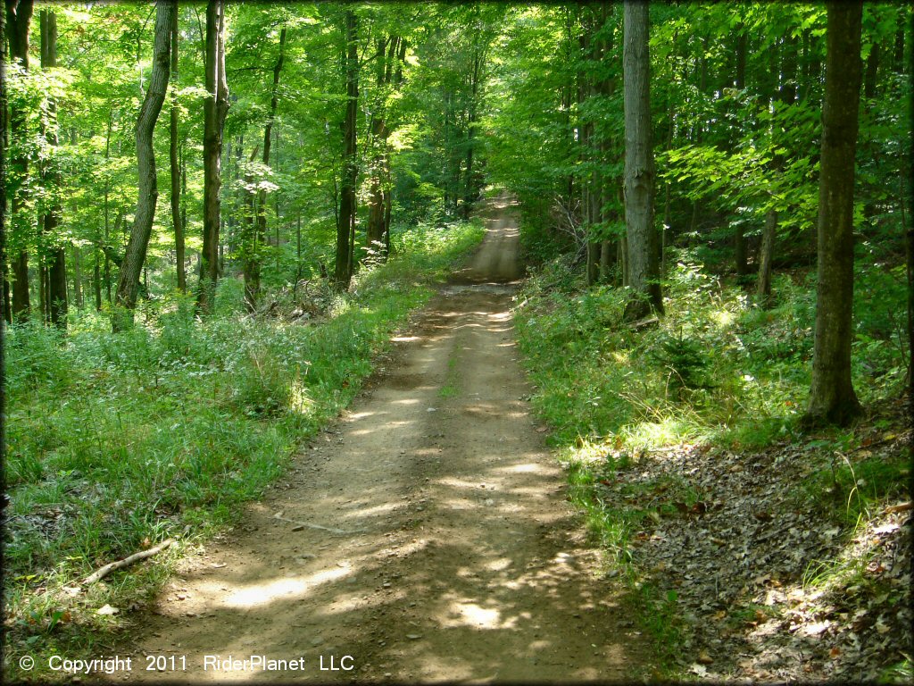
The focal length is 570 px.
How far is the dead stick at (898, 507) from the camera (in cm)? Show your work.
Endpoints: (883, 510), (913, 503)
Real size ≈ 21.9 cm
Size in pixels = sqrt((913 - 883)^2 + (510 - 503)^2) = 31 px
Depth = focal length * real size / size in pixels = 570 * 21.9 / 31 = 402.7 cm
